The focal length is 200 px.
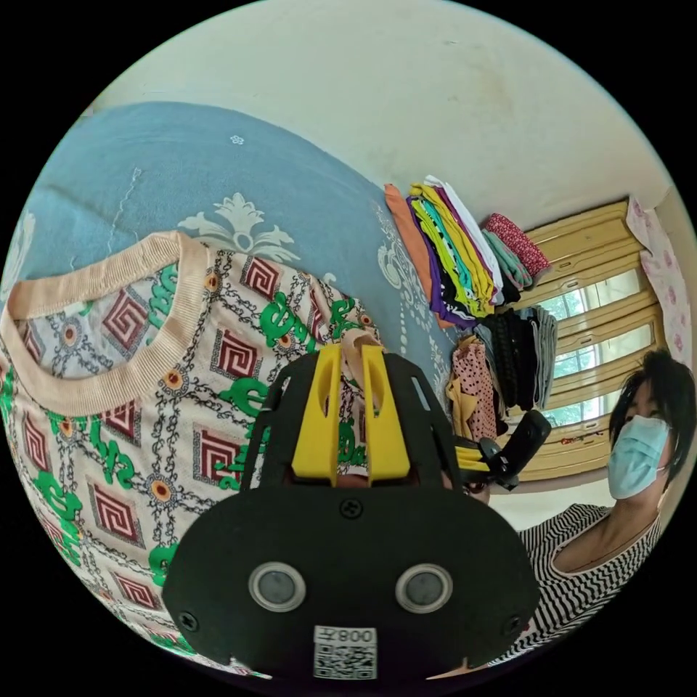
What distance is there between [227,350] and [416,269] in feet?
1.71

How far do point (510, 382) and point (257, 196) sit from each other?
104.4 cm

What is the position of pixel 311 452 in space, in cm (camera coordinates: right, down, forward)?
(-1.4, 3.5, 6.6)

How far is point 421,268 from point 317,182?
13.69 inches

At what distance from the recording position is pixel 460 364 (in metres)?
0.51

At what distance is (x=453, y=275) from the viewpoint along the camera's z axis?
0.46m

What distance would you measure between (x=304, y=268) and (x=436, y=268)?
0.41 metres

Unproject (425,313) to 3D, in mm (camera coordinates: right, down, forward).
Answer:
(191, -103, 488)

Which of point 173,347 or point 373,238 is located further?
point 373,238

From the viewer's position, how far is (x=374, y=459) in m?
0.07

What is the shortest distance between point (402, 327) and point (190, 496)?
0.39 meters

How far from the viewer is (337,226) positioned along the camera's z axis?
0.30 m

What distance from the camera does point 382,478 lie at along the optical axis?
0.06 metres

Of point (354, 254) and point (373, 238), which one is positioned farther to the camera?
point (373, 238)

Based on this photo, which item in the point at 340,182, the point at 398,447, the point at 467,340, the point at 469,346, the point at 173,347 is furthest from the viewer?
the point at 467,340

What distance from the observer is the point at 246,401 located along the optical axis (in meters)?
0.15

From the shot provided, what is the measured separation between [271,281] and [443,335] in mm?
503

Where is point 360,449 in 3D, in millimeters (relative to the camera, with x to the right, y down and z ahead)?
(12, 113, 226)

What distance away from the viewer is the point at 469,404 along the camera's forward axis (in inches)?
17.89

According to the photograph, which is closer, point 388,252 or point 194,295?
point 194,295

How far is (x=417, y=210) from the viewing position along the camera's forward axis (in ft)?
1.58

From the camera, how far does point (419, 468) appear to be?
0.06 metres

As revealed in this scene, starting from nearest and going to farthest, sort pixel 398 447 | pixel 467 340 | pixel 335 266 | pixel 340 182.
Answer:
pixel 398 447 < pixel 335 266 < pixel 340 182 < pixel 467 340
